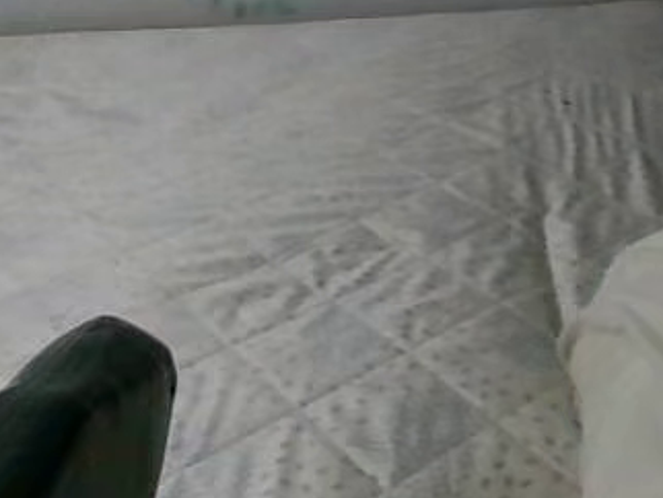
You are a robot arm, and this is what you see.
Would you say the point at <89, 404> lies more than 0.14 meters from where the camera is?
nope
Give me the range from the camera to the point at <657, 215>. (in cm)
That's 74.2 centimeters.
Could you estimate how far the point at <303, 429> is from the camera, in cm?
Maybe 58.3 centimeters.
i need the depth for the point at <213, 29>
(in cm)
Around 128.8 centimeters.
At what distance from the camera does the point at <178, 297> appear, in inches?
Close to 28.9 inches.
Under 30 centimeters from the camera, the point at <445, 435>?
nope
